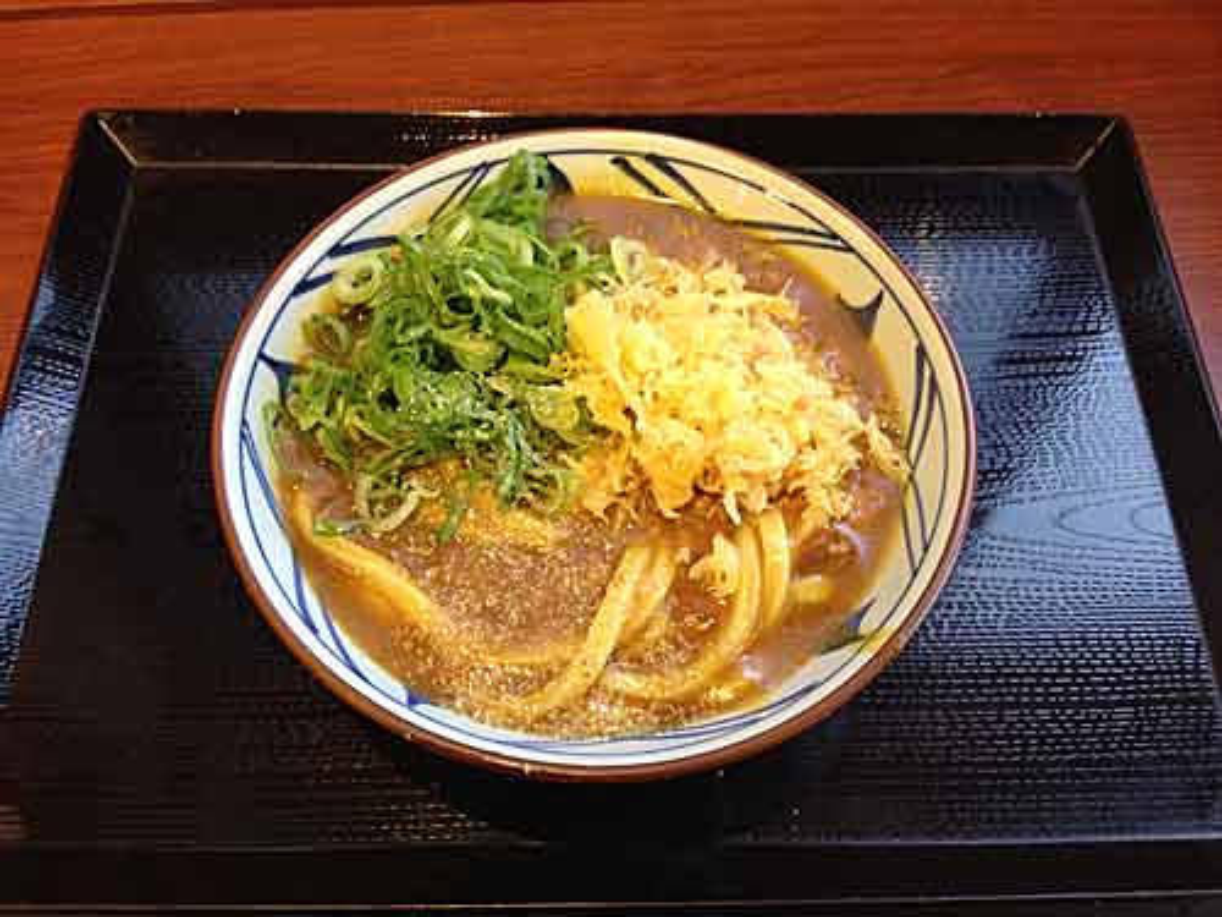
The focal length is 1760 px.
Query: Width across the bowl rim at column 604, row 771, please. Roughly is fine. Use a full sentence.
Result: The real-world width of the bowl rim at column 604, row 771 is close to 195 millimeters.
